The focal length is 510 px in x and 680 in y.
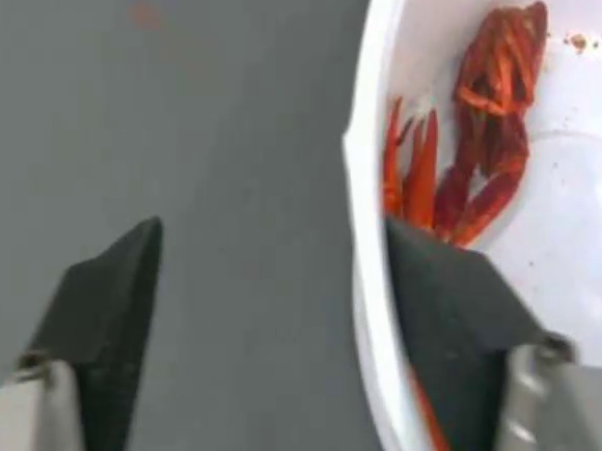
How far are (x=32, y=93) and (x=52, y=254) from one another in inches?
2.19

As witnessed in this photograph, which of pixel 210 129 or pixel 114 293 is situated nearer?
pixel 114 293

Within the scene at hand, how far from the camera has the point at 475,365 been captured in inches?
3.60

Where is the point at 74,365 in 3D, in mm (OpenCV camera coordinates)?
(-37, 17, 79)

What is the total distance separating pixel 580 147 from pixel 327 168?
11.7cm

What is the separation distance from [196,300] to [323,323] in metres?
0.05

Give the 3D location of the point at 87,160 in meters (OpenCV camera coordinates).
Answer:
(-0.091, -0.021, 0.203)

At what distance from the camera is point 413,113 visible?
0.21 metres

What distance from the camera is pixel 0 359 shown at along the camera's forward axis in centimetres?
18.1

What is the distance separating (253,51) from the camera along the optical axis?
8.95 inches

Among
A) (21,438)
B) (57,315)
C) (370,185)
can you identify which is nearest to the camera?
(21,438)

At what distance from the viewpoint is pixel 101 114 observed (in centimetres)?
20.8

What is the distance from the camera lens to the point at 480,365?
90 mm

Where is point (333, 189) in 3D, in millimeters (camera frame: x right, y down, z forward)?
(13, -12, 221)

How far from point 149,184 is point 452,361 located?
145 mm

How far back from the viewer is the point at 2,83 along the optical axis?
0.665 ft

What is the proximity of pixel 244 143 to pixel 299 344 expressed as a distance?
0.223 feet

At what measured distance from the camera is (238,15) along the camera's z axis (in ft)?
0.75

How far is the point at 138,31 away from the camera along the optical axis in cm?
21.9

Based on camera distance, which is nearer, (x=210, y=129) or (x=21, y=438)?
(x=21, y=438)

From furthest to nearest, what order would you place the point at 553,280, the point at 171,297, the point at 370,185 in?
the point at 553,280
the point at 171,297
the point at 370,185

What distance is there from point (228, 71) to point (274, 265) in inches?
2.73

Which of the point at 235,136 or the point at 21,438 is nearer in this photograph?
the point at 21,438
